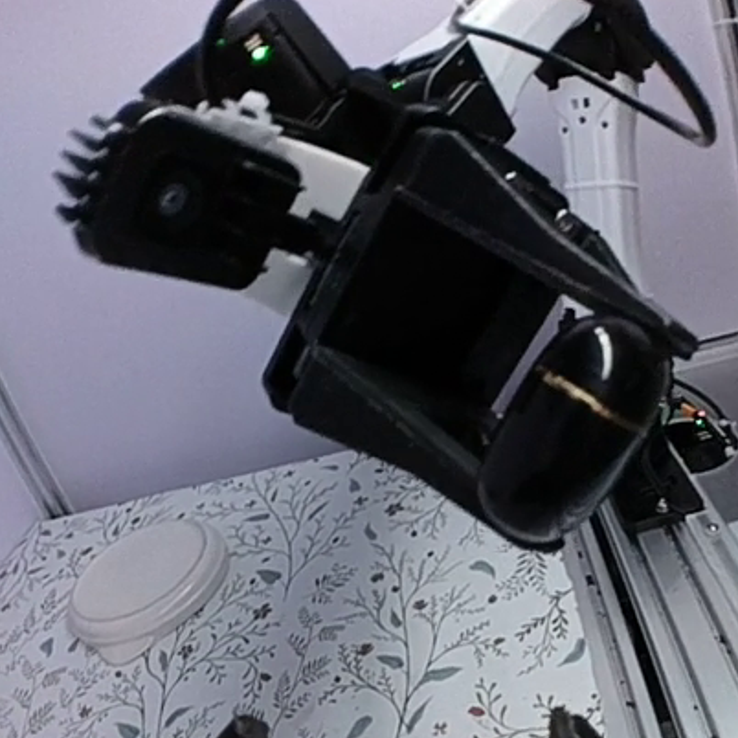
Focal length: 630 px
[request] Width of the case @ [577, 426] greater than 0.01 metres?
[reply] yes
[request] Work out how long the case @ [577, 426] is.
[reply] 4.3 centimetres
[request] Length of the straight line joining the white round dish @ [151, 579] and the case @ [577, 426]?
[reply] 54.7 centimetres
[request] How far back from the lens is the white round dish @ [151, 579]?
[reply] 55.2 centimetres
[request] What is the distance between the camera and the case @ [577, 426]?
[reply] 9.9 centimetres
